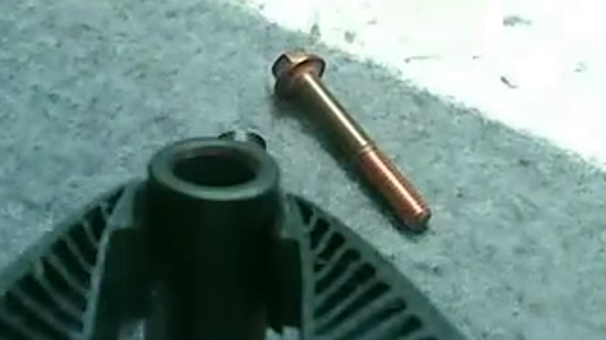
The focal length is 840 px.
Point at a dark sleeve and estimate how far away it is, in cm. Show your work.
Pixel: (211, 282)
Edge pixels: (149, 271), (284, 271)
Span in pixels = 284 - 149 = 135 px
Actual span ≈ 1.9 cm
Distance from the camera = focal length * actual span / span in pixels = 840 * 1.9 / 135 = 11.8 cm
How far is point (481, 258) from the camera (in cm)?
25.7
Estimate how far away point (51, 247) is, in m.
0.107
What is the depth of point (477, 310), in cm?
24.6
